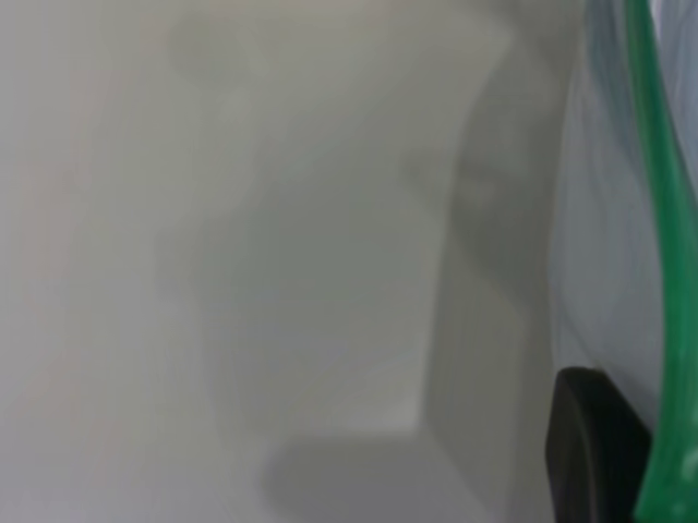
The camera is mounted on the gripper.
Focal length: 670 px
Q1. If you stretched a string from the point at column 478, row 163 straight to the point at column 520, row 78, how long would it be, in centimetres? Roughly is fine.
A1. ~4 centimetres.

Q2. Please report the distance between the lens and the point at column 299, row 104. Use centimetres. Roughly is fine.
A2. ~25 centimetres.

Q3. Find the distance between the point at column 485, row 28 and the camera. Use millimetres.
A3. ~254 millimetres.

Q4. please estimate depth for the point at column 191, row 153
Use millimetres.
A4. ~244 millimetres.

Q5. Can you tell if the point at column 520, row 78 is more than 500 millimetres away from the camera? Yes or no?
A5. No.

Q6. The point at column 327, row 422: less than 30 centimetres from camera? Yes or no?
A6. Yes.

